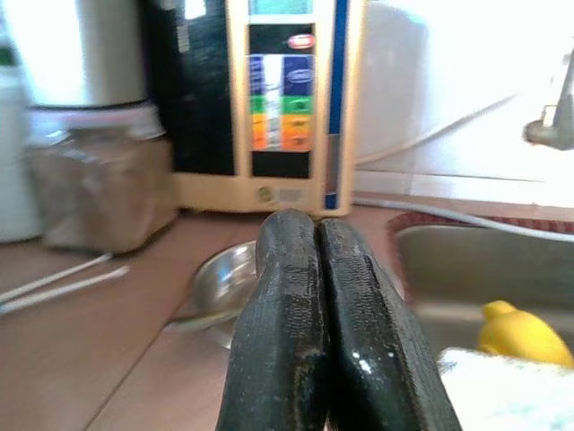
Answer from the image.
The spot at pixel (320, 302): less than 12 cm from camera? True or false?
true
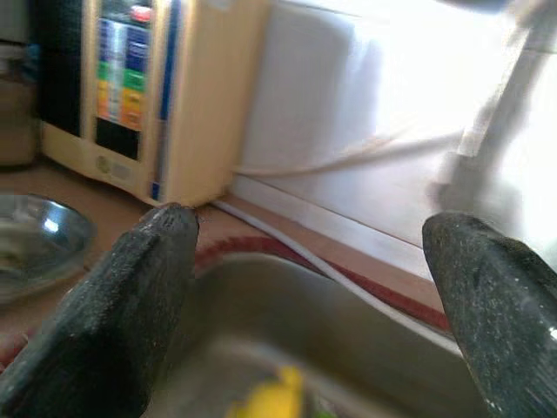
The spot at pixel (8, 51): less than 80 cm from camera? True or false?
true
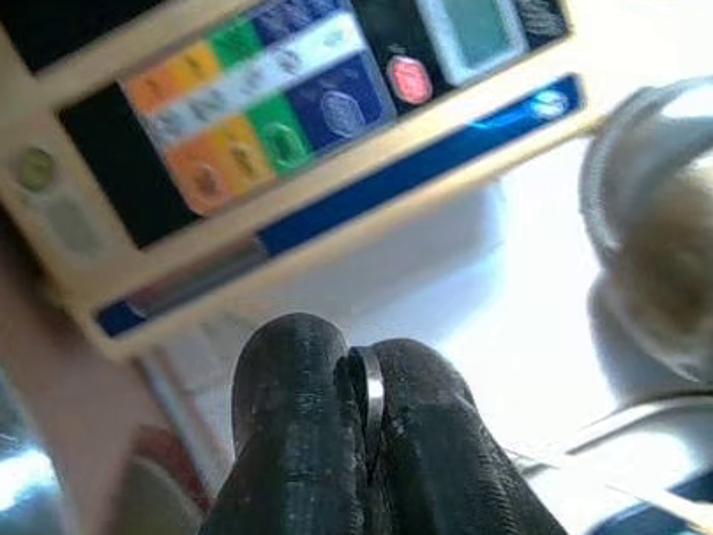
The spot at pixel (87, 16): less than 56 cm from camera? True or false?
true
